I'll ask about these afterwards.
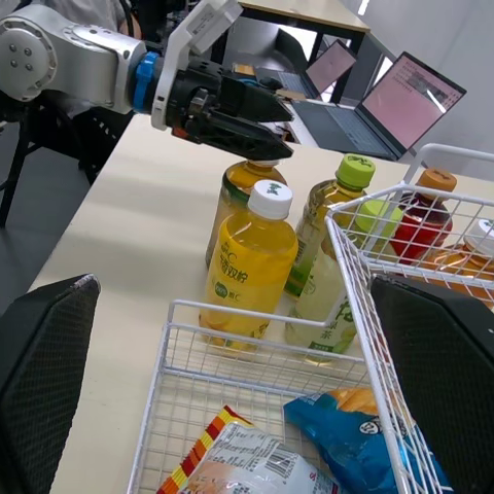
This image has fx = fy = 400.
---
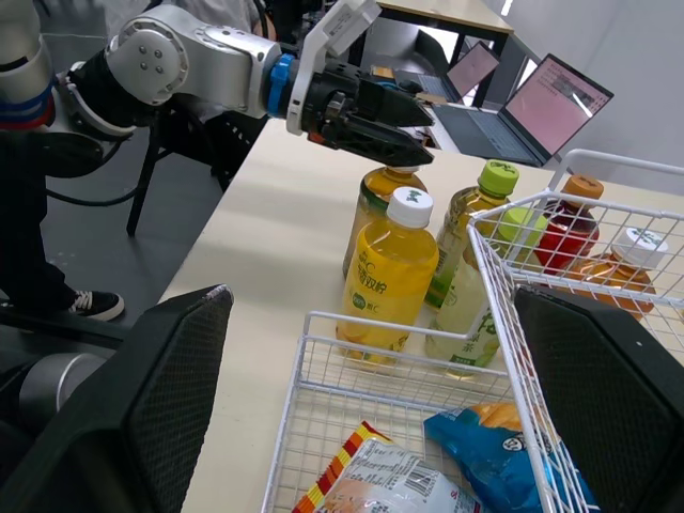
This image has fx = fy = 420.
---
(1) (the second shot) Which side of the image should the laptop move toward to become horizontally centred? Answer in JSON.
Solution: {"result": "left"}
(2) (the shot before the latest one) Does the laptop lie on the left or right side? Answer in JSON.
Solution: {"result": "right"}
